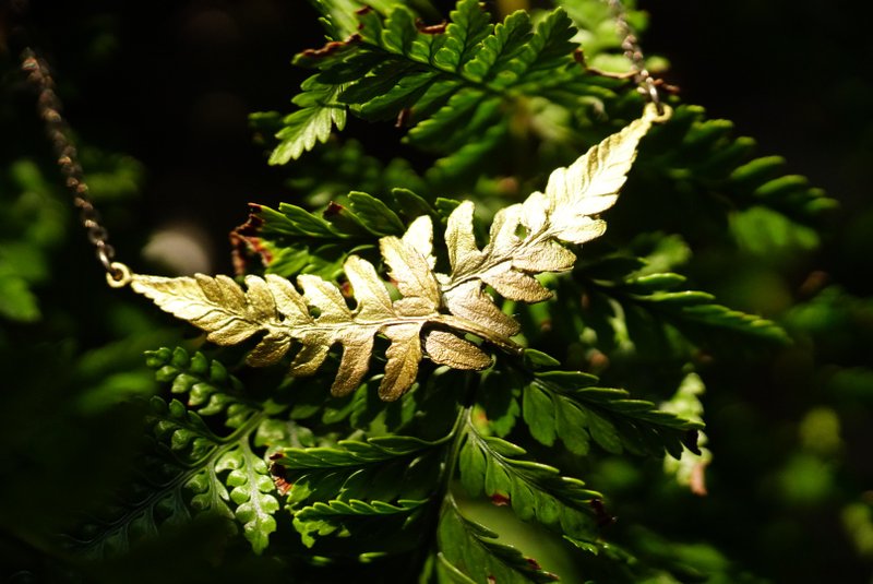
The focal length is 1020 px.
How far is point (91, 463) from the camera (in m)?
0.094
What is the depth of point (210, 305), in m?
0.109
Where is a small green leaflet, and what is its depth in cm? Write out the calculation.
Position in the image: (600, 417)
Edge pixels: (524, 397), (694, 441)
Span in pixels = √((694 − 524)² + (441 − 397)²) = 176 px
Actual span ≈ 1.9 cm
Distance = focal length × actual span / span in pixels = 1020 × 1.9 / 176 = 11.0 cm
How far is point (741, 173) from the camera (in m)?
0.132
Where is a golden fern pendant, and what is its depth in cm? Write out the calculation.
Position in the image: (414, 278)
Edge pixels: (208, 340), (667, 117)
Span in pixels = √((667 − 208)² + (340 − 117)²) = 510 px
Actual span ≈ 5.4 cm
Distance = focal length × actual span / span in pixels = 1020 × 5.4 / 510 = 10.8 cm
